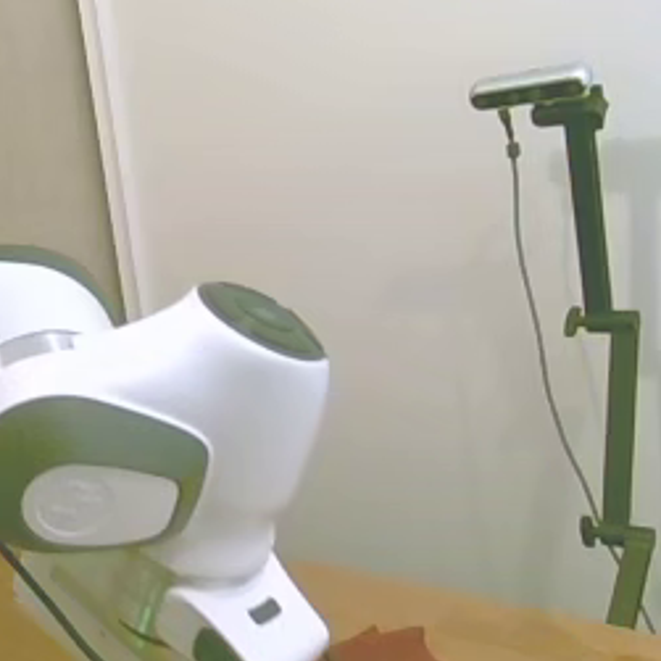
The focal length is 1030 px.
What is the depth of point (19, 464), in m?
0.444
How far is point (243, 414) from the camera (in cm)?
48.0
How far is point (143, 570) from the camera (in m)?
0.529
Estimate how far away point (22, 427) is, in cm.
44.3
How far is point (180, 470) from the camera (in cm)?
46.4
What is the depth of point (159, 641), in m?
0.559
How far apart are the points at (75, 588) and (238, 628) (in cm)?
12.9
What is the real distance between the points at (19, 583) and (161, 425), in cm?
22.5
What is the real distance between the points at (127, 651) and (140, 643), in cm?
1.1
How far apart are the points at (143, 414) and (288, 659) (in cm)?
15.9
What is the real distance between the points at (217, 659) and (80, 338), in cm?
17.9
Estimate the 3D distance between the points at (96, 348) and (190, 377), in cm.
4.5
